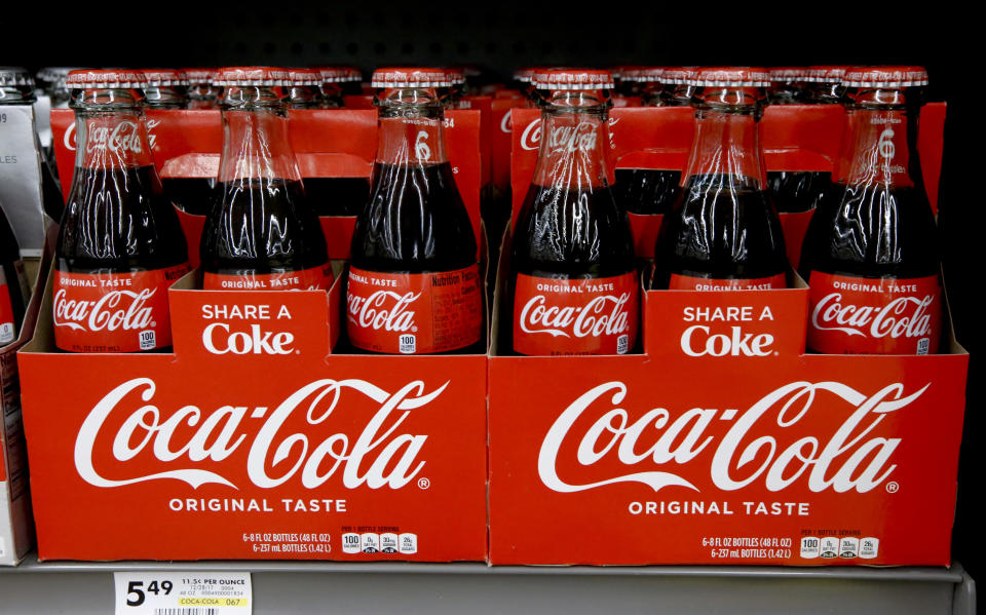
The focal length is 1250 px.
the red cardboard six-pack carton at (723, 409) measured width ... 17 centimetres
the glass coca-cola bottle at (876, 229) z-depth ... 48 centimetres
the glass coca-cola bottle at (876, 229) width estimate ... 5 centimetres
